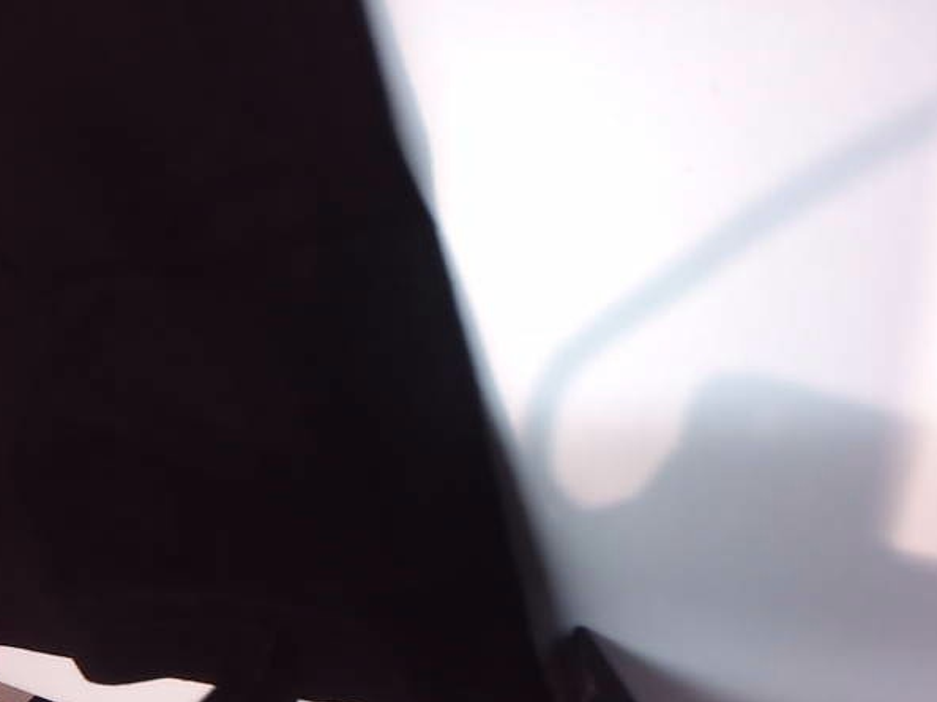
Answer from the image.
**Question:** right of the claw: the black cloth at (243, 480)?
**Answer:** No

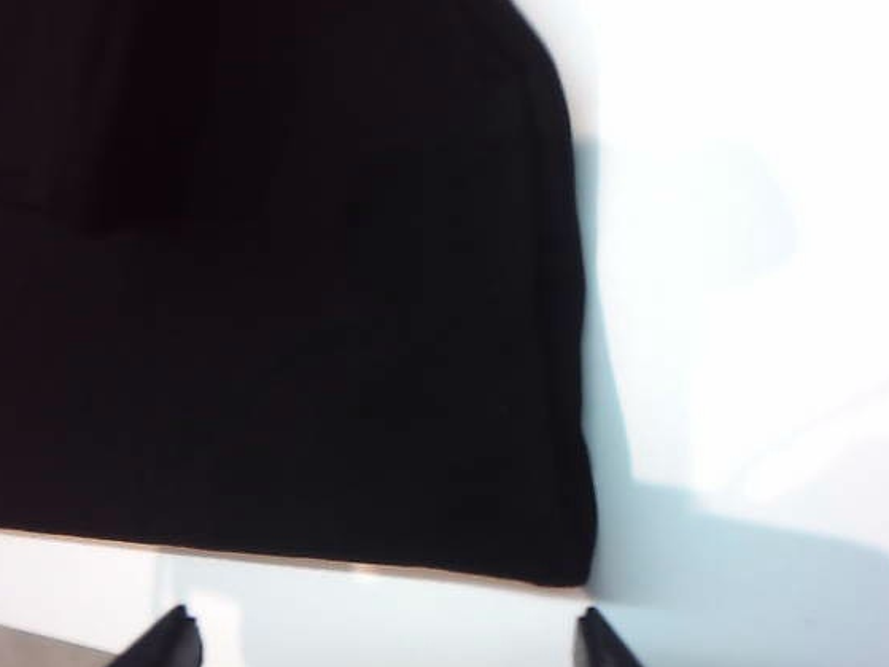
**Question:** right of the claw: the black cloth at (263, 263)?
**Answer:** No

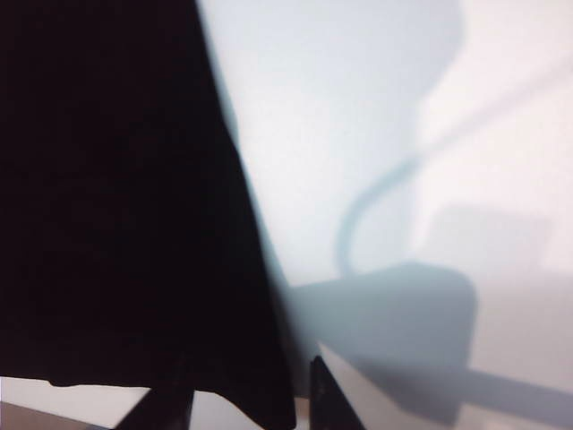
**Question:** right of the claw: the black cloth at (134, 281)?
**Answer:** No

